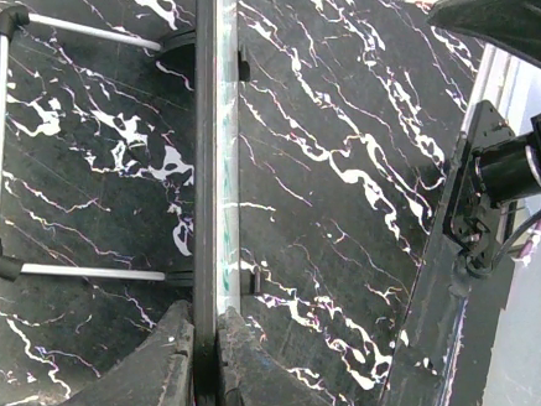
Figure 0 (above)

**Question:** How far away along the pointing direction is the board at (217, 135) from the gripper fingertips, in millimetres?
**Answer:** 27 mm.

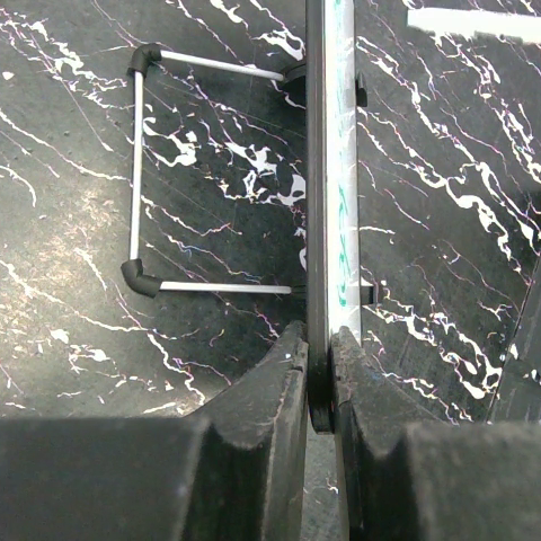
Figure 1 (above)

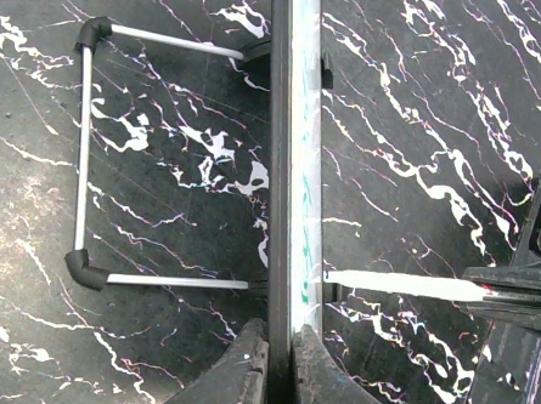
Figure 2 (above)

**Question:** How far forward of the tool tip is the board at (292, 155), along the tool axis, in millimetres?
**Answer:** 27 mm.

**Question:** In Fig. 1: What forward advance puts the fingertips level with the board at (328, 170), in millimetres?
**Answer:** 26 mm.

